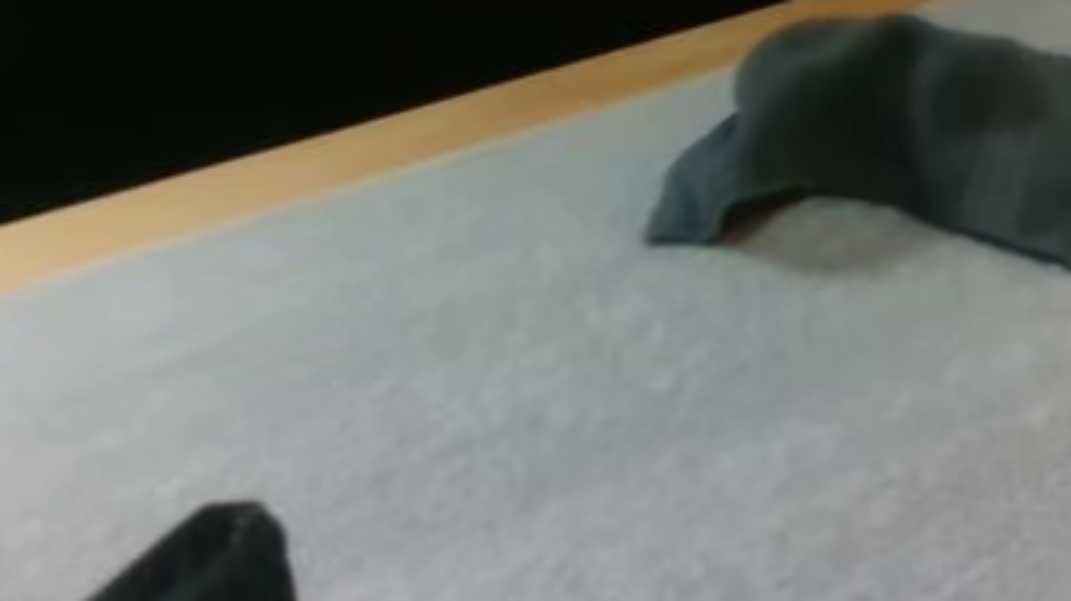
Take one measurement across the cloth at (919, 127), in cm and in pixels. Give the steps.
Real size: about 8.6 cm
Edges: (915, 215), (926, 23)
Size in pixels = sqrt((926 - 915)^2 + (215 - 23)^2) = 192 px
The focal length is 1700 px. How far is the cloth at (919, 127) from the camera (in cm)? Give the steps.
Depth = focal length * real size / size in pixels = 1700 * 8.6 / 192 = 76.1 cm
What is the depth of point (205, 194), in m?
0.766
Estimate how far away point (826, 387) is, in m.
0.632
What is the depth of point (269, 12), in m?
1.033
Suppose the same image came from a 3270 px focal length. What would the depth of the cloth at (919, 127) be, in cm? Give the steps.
Depth = focal length * real size / size in pixels = 3270 * 8.6 / 192 = 146.5 cm
